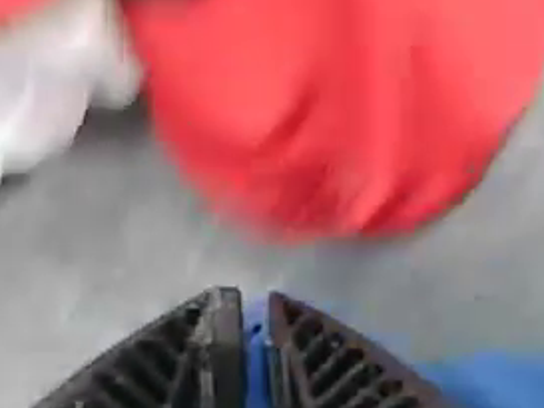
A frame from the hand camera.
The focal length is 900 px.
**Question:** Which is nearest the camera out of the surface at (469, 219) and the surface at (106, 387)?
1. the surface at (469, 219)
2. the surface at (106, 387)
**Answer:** 2

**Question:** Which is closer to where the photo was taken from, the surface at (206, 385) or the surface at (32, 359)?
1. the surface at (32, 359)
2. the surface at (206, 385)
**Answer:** 2

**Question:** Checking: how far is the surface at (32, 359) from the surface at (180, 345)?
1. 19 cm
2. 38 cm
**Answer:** 1

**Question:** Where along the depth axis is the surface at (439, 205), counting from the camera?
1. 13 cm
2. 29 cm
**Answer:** 2

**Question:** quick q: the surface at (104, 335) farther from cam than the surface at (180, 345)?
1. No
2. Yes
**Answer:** 2

